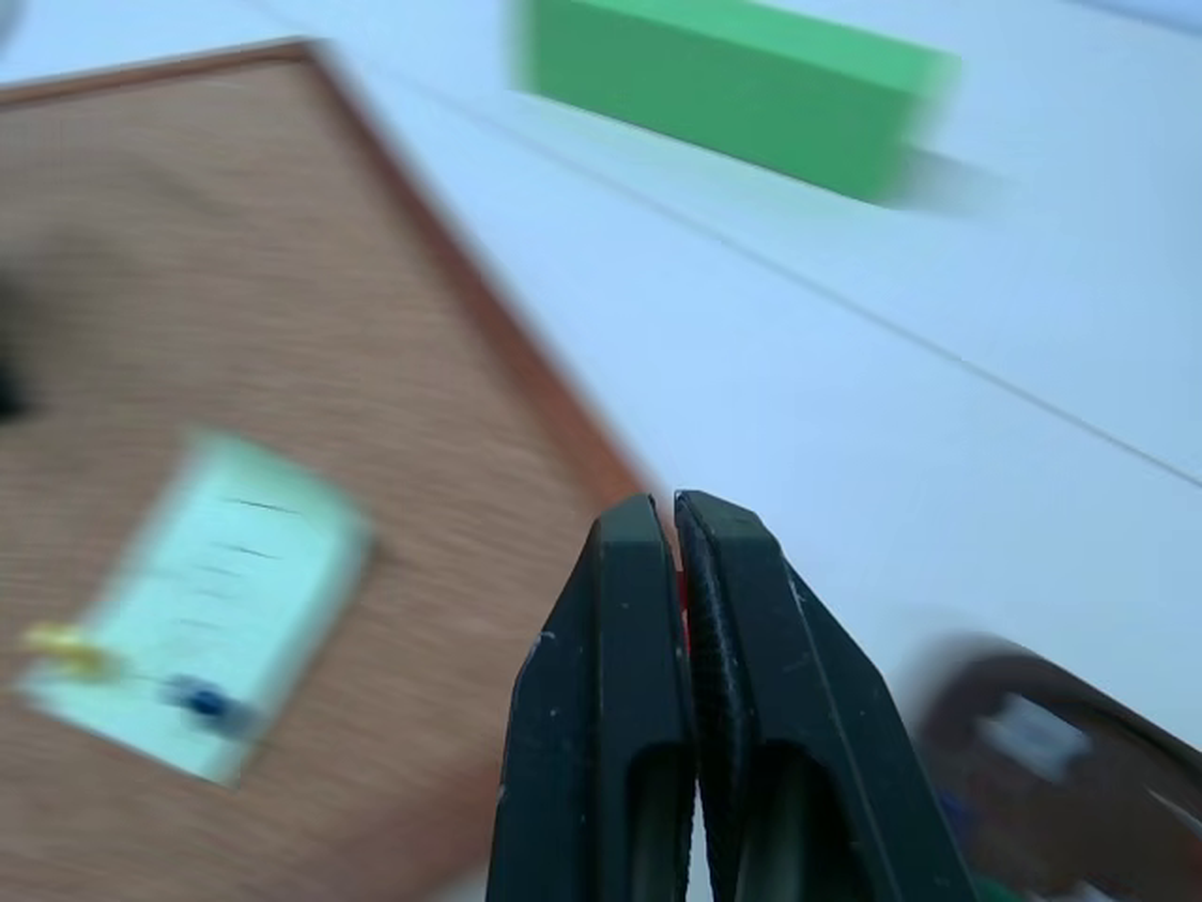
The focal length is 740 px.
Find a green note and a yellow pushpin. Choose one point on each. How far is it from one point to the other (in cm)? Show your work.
Green note: pixel (228, 592), depth ≈ 17.8 cm
Yellow pushpin: pixel (64, 643), depth ≈ 16.8 cm
Difference in the image plane ≈ 3.4 cm
Depth difference = 17.8 - 16.8 = 1.0 cm
Total distance = √(difference in the image plane² + depth difference²) = √(3.4² + 1.0²) = 3.5 cm
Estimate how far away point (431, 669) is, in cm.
16.9
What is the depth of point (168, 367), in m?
0.226
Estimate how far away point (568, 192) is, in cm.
31.3
